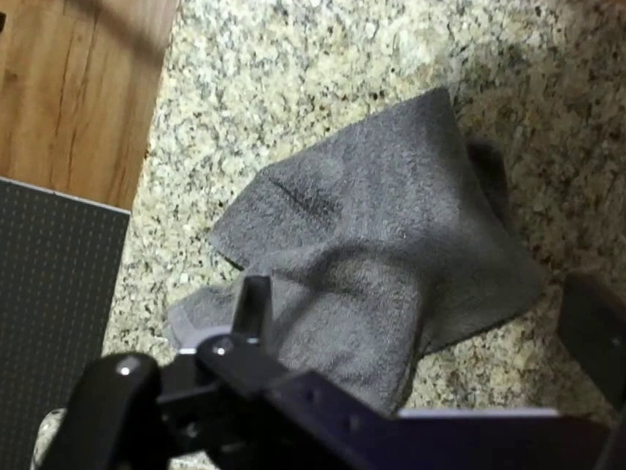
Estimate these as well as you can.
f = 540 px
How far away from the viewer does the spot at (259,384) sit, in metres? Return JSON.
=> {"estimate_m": 0.098}
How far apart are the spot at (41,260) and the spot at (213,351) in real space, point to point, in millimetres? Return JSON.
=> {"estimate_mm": 1502}
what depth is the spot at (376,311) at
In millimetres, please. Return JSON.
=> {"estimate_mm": 421}
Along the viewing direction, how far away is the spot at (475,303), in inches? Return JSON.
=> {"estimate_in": 18.8}
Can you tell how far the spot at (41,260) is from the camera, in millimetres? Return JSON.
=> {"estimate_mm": 1438}
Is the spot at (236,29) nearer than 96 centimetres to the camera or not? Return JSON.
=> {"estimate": true}
